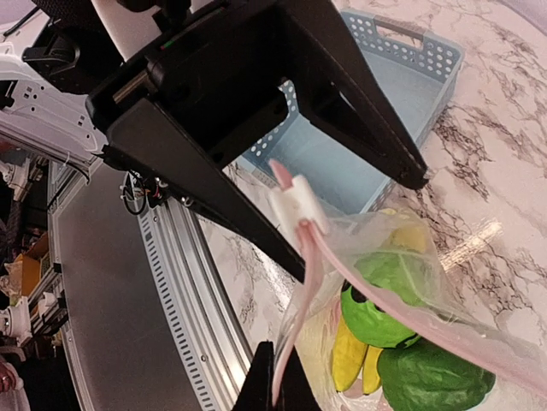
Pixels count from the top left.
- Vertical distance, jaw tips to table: 11.4 in.
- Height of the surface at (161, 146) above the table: 12.9 in.
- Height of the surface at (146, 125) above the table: 13.1 in.
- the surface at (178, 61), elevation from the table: 13.0 in.
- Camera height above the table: 15.1 in.
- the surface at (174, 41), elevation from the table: 13.1 in.
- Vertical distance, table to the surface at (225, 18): 12.9 in.
